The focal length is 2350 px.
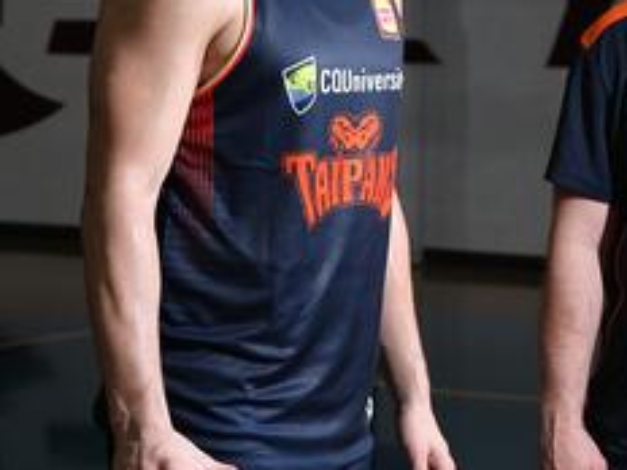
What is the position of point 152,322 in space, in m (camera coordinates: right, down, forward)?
(-0.19, 0.10, 2.79)

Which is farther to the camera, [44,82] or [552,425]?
[44,82]

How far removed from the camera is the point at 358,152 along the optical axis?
3020 millimetres

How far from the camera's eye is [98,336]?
2804 mm

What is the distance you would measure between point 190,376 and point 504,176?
9.73m

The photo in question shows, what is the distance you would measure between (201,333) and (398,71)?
45 cm

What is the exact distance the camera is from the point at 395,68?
10.2ft

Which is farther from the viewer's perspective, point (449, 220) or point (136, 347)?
point (449, 220)

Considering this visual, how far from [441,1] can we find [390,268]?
9.67 m

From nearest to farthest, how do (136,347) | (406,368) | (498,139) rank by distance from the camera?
(136,347) < (406,368) < (498,139)

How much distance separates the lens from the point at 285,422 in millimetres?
3035

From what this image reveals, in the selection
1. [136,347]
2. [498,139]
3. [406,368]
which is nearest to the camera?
[136,347]

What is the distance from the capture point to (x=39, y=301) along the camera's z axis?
1121cm

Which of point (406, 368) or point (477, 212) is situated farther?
point (477, 212)

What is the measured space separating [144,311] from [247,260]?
0.21m

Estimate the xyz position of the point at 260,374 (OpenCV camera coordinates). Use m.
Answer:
(-0.07, 0.18, 3.00)

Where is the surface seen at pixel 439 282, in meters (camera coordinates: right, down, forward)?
(0.64, 0.24, 12.04)

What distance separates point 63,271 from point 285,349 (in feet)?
31.1

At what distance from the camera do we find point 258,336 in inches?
118

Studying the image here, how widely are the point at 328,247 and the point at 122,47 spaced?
0.40 metres

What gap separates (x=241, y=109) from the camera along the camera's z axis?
289 cm

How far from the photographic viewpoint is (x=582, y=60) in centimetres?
316

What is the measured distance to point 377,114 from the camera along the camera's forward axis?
3.04 meters
